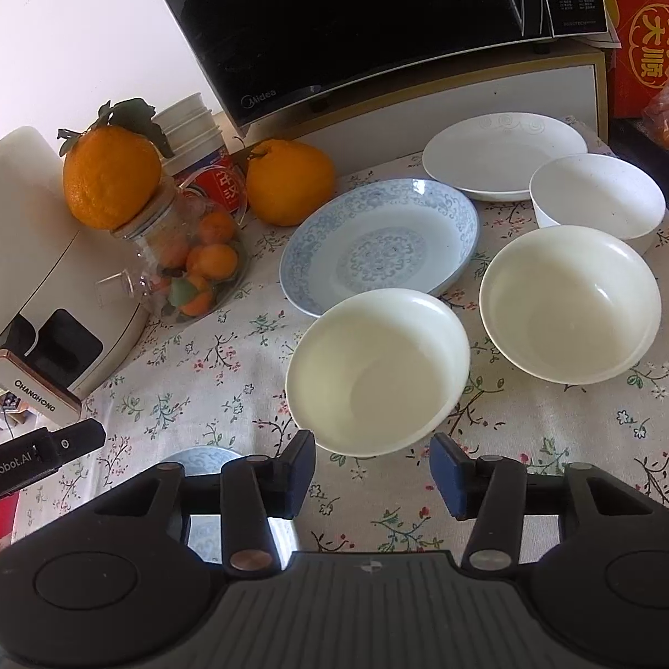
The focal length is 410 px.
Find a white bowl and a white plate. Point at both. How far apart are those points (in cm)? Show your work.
White bowl: pixel (379, 370), depth ≈ 29.0 cm
White plate: pixel (488, 156), depth ≈ 41.2 cm
Gap across the image ≈ 26.1 cm
Depth gap = 41.2 − 29.0 = 12.2 cm
Total distance = √(gap across the image² + depth gap²) = √(26.1² + 12.2²) = 28.8 cm
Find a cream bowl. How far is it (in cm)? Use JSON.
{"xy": [605, 193], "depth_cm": 30.3}
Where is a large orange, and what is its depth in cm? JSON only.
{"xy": [290, 178], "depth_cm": 38.6}
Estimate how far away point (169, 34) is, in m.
0.493
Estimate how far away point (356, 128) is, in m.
0.449
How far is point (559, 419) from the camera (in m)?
0.226
